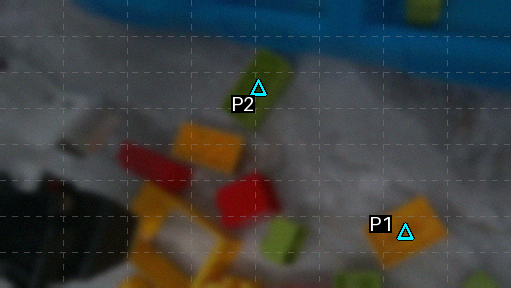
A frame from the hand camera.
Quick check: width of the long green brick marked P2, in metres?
0.038 metres.
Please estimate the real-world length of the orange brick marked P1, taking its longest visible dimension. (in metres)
0.048 metres.
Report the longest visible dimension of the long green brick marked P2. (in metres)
0.064 metres.
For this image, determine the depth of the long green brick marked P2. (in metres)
0.313 metres.
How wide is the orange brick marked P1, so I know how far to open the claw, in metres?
0.032 metres.
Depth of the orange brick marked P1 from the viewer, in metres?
0.245 metres.
